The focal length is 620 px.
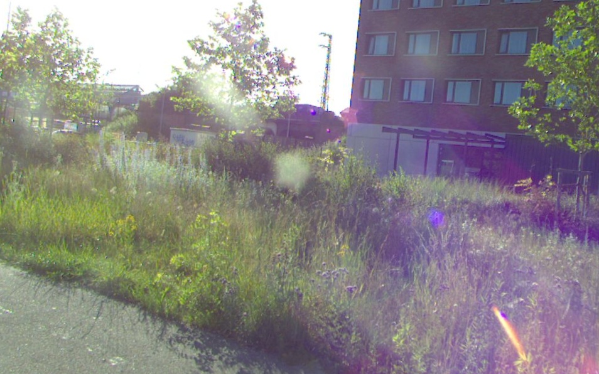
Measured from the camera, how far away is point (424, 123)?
130 ft

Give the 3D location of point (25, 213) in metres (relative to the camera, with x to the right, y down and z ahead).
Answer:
(-3.47, 0.32, 8.36)

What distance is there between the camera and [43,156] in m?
14.9

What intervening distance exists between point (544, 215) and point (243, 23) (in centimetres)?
1036

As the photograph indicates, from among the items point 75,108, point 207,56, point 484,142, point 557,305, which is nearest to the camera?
point 557,305

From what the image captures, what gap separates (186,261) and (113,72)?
124ft

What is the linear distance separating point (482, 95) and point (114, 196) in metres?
30.6

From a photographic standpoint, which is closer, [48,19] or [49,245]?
[49,245]

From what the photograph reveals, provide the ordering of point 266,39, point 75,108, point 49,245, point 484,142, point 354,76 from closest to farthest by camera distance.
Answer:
point 49,245
point 266,39
point 75,108
point 484,142
point 354,76

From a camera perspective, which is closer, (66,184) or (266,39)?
(66,184)

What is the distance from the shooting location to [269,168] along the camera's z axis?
16.7 meters

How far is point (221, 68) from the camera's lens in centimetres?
1788

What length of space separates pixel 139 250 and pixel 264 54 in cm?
1035

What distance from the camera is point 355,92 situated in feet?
141

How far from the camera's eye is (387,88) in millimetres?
41632

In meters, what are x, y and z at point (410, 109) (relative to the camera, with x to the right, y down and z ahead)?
(7.39, -4.93, 40.32)

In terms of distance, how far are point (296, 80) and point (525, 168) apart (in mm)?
15028

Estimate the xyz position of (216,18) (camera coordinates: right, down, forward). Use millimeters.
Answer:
(-2357, -4690, 18185)

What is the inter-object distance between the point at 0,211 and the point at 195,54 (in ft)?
34.8

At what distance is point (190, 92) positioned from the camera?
17381mm

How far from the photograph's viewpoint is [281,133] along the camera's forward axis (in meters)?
69.9

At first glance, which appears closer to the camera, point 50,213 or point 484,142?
point 50,213

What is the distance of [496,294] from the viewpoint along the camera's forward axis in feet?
17.8
